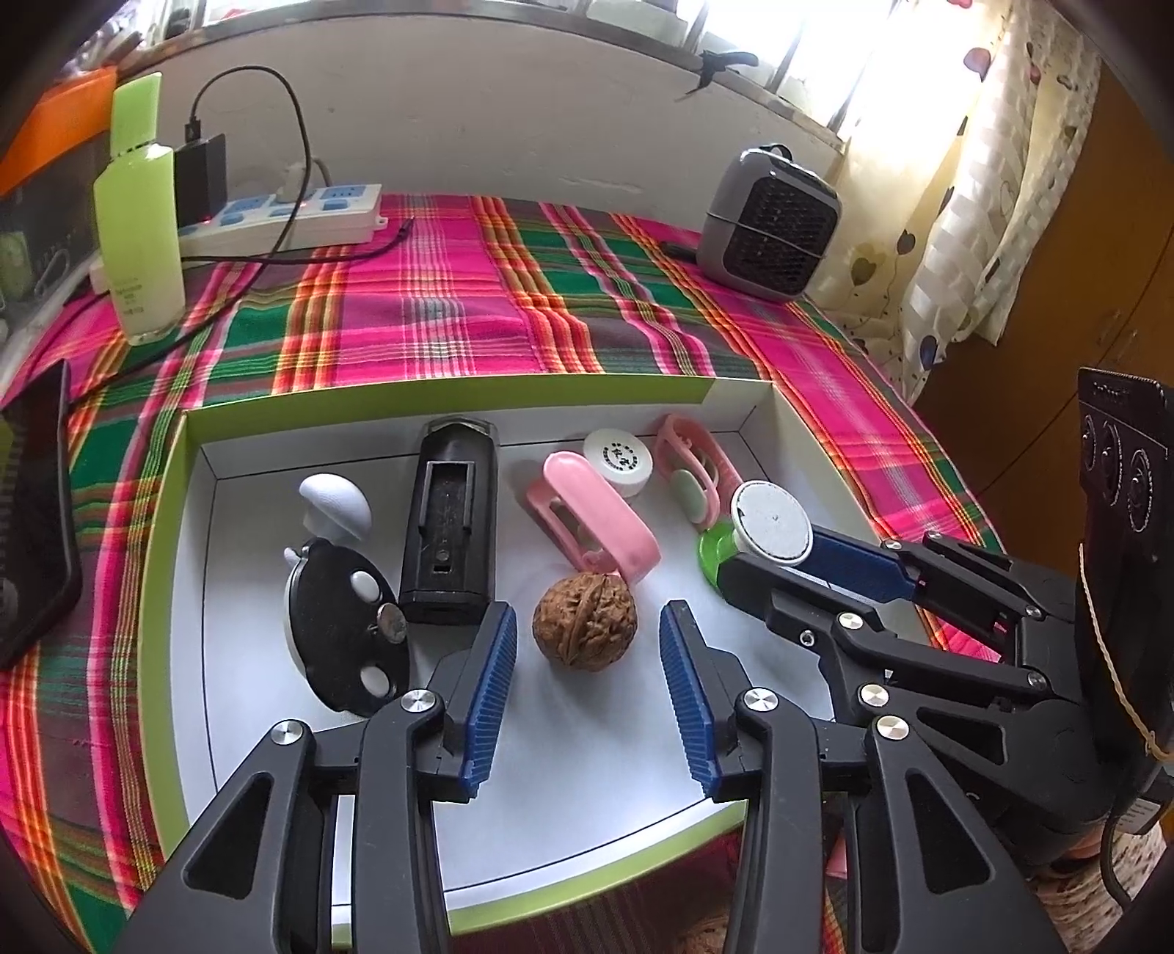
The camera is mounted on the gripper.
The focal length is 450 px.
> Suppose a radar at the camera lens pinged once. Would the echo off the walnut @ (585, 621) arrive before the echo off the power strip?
yes
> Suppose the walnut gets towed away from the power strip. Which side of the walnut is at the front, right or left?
right
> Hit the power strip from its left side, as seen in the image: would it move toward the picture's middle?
yes
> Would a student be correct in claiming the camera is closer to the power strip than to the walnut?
no
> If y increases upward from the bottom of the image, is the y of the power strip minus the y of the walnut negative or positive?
positive
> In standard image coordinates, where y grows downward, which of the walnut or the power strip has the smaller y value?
the power strip
